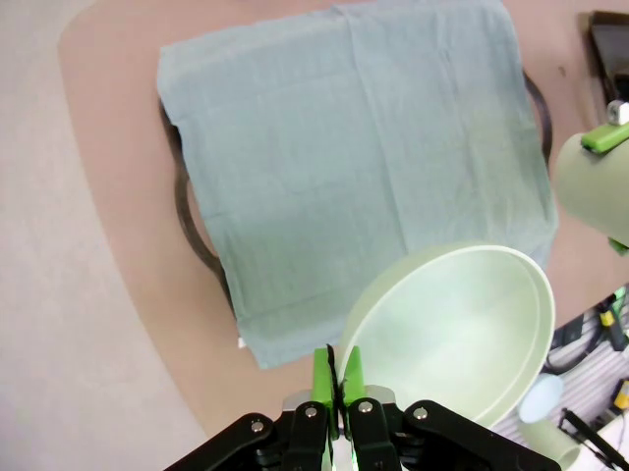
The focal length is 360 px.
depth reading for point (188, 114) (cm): 32
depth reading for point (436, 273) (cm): 15
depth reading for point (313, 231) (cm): 36
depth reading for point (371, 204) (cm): 36
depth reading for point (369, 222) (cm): 37
